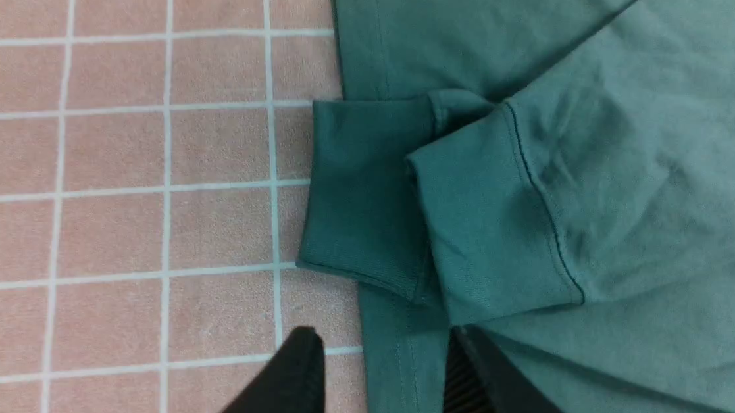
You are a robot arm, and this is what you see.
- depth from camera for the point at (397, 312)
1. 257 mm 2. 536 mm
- 1
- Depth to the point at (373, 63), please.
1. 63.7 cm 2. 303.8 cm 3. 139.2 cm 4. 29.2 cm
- 4
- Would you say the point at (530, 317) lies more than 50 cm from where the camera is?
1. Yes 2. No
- 2
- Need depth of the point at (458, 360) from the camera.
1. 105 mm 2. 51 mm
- 1
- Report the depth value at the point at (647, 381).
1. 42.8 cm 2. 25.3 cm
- 2
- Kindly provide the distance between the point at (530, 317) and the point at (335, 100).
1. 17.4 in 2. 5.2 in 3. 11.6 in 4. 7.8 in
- 2
